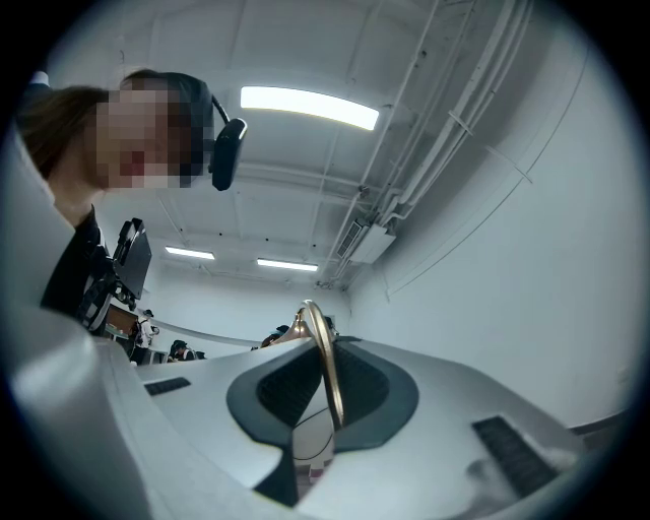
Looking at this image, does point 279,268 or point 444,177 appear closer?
point 444,177

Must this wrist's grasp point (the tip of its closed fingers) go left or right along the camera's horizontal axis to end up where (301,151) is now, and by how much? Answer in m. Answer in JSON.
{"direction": "left", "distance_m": 0.356}

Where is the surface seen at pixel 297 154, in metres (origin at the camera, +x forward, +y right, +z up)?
(1.896, -0.424, 1.444)

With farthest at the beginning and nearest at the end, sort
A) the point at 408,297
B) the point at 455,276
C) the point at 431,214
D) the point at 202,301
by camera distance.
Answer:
the point at 202,301 → the point at 408,297 → the point at 431,214 → the point at 455,276

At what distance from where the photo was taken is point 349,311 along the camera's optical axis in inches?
161.08

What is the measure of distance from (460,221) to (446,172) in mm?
742

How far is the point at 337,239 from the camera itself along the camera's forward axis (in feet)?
8.280

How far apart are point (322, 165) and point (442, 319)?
2613 mm

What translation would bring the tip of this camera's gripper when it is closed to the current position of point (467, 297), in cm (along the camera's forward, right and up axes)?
(116.6, 150.0, -36.4)

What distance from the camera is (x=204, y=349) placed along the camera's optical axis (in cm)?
263.3

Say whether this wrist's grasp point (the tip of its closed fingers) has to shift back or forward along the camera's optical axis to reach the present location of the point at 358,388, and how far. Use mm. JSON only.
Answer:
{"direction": "back", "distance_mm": 37}

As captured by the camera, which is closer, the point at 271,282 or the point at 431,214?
the point at 431,214

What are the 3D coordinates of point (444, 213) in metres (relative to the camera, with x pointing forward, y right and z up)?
(1.653, 1.499, 0.567)

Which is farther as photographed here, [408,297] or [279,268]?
[279,268]

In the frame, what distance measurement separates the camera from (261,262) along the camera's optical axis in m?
2.775

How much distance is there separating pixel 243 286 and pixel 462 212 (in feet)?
14.872

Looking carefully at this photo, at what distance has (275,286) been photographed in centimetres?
389.4

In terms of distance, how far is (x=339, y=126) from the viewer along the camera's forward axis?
1572 mm

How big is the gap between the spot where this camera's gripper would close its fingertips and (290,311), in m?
3.897

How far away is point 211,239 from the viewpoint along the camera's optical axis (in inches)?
113.88

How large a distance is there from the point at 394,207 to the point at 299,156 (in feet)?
4.929

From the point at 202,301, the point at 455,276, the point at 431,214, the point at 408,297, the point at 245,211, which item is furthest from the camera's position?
the point at 202,301

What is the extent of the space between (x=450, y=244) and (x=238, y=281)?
442.4cm

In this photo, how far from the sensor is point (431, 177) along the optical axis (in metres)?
1.396

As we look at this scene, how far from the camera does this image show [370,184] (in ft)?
7.577

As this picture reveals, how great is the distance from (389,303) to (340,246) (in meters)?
1.353

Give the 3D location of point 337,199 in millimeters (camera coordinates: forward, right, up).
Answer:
(2297, 161, 909)
